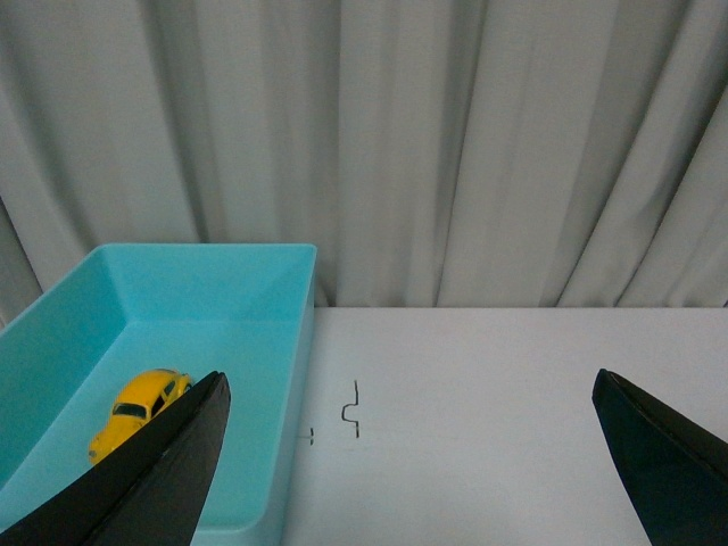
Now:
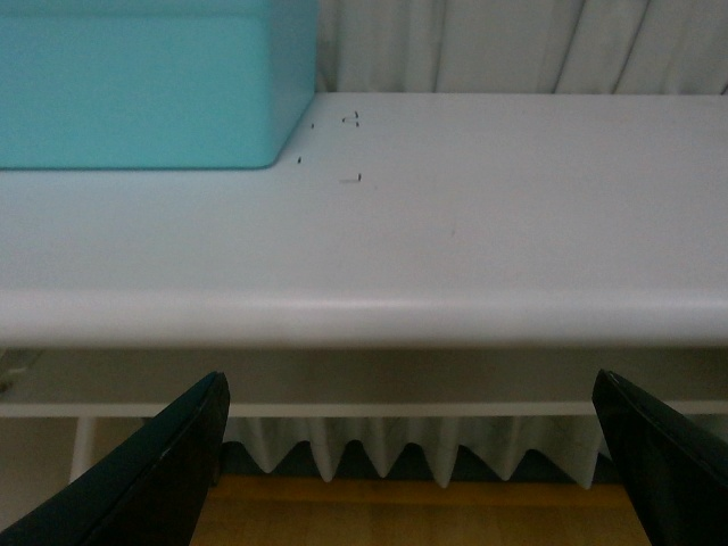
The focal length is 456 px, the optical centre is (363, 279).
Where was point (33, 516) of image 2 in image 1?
on the gripper
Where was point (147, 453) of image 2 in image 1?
on the gripper
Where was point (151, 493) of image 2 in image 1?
on the gripper
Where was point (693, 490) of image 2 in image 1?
on the gripper
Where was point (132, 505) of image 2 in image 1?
on the gripper
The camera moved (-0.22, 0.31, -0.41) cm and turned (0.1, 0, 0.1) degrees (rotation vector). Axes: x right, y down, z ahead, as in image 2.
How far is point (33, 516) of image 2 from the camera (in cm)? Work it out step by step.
In image 1: it moves with the camera, so can't triangulate
Depth by eye: about 6.2 cm
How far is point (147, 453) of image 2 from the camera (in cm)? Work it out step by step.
In image 1: it moves with the camera, so can't triangulate
Depth by eye: about 7.2 cm
